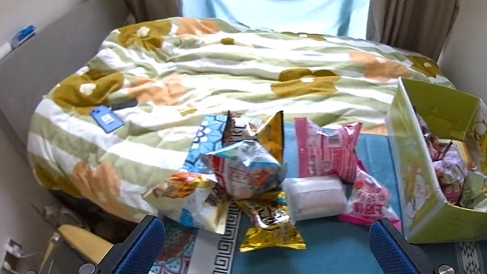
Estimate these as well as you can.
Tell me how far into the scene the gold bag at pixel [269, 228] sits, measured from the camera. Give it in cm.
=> 28.5
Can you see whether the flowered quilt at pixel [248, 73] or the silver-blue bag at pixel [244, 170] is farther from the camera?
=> flowered quilt
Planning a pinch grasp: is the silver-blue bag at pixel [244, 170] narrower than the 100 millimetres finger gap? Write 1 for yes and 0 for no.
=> 1
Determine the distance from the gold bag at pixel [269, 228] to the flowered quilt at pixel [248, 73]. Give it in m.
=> 0.740
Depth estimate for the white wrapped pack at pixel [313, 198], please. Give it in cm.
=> 33.1
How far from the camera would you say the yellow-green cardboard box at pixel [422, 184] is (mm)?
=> 283
